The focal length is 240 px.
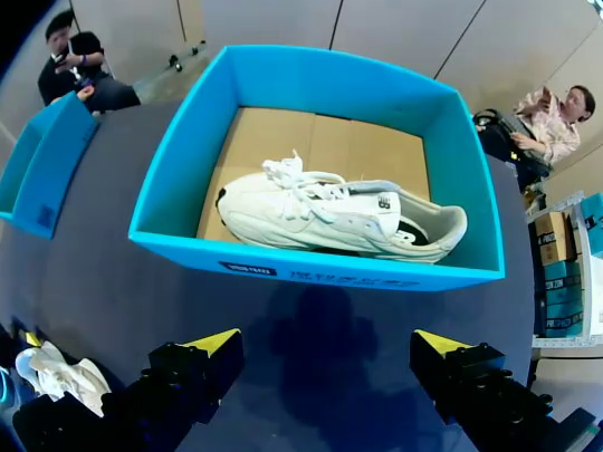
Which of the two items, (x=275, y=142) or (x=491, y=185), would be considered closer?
(x=491, y=185)

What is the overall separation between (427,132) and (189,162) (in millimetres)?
400

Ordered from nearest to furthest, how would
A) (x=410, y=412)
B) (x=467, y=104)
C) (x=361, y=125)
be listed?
(x=410, y=412)
(x=361, y=125)
(x=467, y=104)

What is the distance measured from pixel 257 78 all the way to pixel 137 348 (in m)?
0.453

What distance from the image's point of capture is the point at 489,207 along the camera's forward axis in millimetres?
209

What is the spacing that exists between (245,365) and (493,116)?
1460 mm

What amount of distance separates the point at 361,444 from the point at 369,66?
1.830 feet

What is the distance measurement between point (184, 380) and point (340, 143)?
383 mm

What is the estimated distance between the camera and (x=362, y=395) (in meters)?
0.251

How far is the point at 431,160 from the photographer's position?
1.175 feet

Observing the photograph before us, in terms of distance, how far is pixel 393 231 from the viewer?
0.704ft

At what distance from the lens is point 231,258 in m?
0.191

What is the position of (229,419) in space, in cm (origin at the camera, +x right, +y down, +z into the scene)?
(-10.9, 25.8, 23.1)

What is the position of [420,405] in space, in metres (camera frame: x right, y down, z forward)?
(0.173, 0.270, 0.243)

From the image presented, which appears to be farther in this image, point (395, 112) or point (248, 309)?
point (395, 112)

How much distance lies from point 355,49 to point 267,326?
1.706 m

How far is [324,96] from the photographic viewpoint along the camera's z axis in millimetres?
352

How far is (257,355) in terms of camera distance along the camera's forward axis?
0.874 feet

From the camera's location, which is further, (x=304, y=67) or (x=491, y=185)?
(x=304, y=67)

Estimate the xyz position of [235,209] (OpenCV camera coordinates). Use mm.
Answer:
(-75, -20, 260)

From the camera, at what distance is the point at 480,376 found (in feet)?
0.159

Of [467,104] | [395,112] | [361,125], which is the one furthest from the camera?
[467,104]

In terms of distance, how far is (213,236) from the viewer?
311 mm
